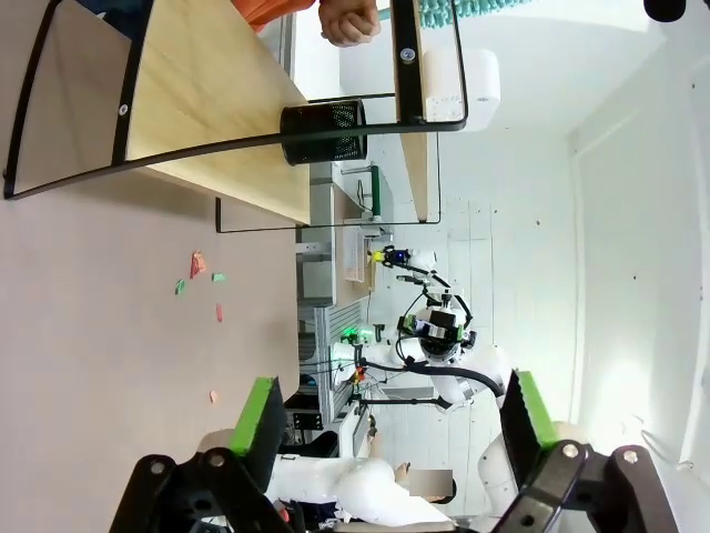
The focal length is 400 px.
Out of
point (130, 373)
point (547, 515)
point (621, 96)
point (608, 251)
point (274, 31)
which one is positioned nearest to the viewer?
point (547, 515)

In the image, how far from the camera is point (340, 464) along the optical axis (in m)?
0.84

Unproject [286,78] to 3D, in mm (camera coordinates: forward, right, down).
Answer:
(504, -94, -266)

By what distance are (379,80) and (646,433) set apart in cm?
309.2

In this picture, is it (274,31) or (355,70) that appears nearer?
(274,31)

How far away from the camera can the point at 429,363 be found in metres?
0.87

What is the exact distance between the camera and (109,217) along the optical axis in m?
0.39

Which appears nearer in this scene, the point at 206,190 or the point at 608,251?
the point at 206,190

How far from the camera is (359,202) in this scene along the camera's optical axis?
2.38 m

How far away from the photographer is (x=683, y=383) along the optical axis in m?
1.67

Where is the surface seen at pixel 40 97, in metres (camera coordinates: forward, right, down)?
(0.275, -0.302, -0.168)

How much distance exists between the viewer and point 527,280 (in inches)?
131.18

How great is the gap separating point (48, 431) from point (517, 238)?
139.46 inches

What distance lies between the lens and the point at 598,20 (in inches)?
60.73

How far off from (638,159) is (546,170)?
1150 millimetres

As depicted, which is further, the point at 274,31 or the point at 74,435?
the point at 274,31

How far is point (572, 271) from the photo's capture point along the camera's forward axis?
10.496ft

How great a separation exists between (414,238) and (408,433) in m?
1.81

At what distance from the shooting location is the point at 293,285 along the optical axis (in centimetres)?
101.3

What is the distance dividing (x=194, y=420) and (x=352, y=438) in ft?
6.21

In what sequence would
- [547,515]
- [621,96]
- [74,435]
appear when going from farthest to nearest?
[621,96] → [74,435] → [547,515]

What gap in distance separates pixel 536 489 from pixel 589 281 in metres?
3.50

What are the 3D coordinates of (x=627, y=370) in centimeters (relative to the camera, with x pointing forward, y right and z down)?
(235.4, 193.9, 69.7)
